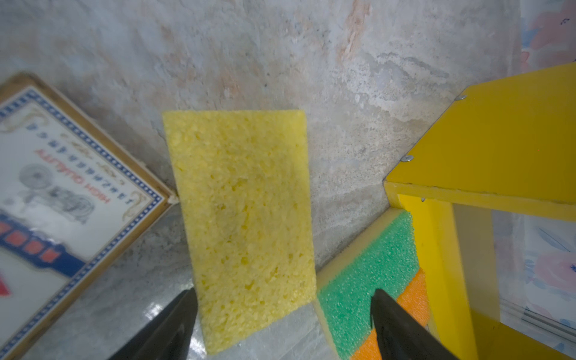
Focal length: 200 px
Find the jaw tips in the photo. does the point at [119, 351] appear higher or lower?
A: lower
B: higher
A: lower

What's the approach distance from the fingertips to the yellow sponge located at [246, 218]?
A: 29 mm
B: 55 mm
A: 29 mm

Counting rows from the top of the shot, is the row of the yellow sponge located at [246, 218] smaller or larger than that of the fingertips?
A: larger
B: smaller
B: smaller

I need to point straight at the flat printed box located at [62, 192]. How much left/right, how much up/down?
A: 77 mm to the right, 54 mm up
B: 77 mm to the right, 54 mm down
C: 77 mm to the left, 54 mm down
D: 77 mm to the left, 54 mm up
D: 77 mm to the left, 54 mm up

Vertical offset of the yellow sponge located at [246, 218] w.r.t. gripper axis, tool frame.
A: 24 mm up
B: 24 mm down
A: 24 mm up

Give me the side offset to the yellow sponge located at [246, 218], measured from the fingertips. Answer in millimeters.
19 mm to the left.

